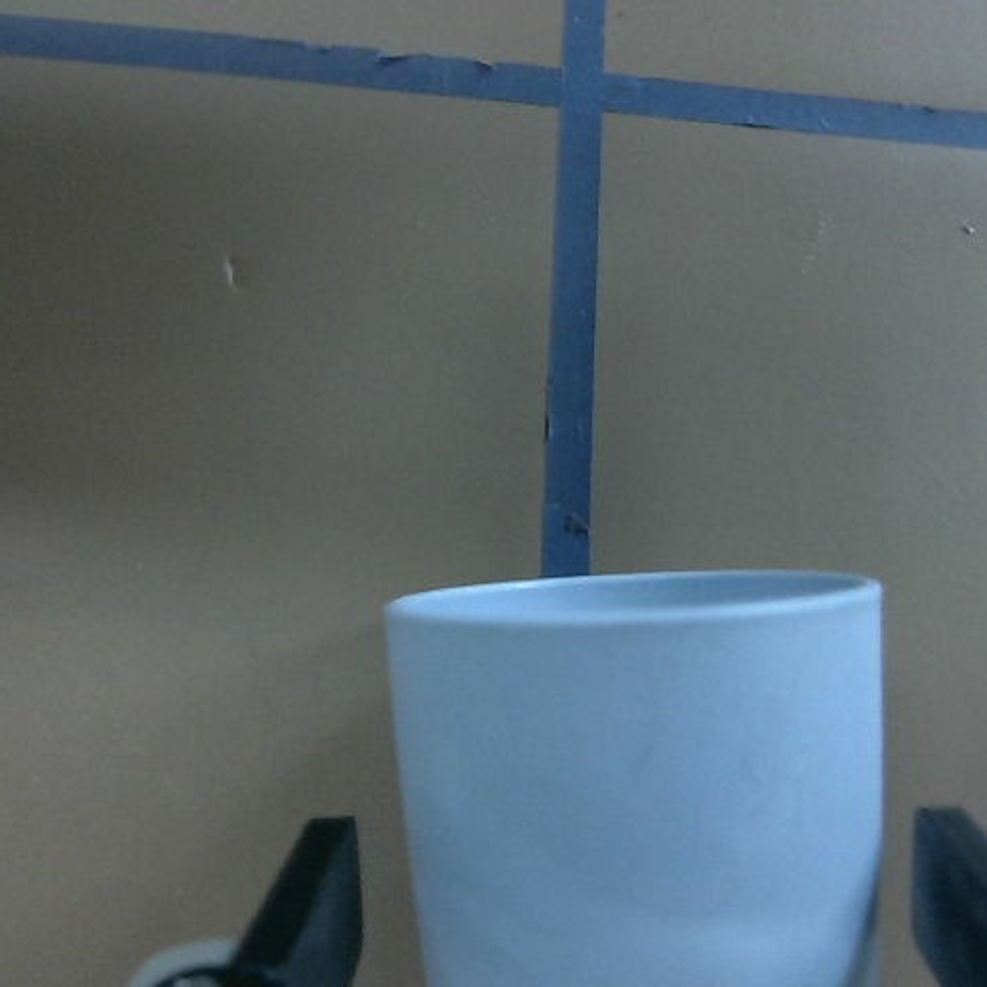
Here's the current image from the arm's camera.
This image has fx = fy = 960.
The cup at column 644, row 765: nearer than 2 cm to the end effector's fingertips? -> no
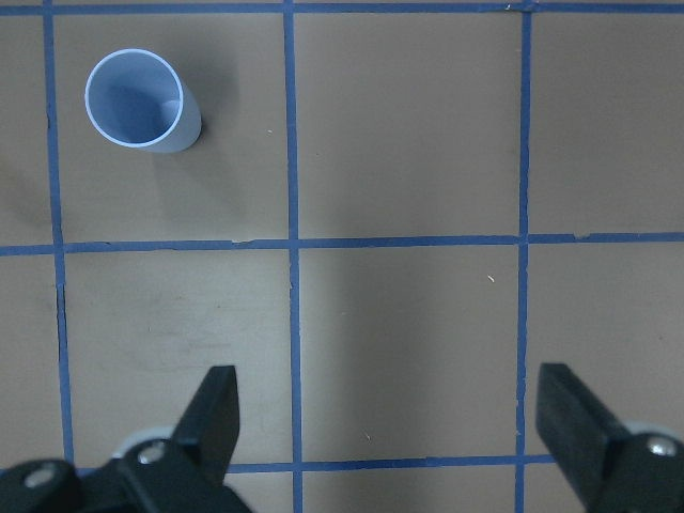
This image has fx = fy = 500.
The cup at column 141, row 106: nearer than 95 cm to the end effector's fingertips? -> yes
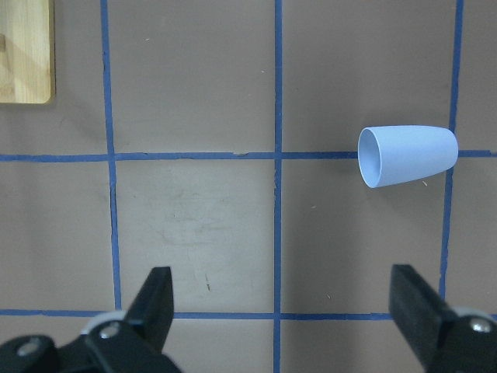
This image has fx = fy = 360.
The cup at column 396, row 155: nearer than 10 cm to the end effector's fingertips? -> no
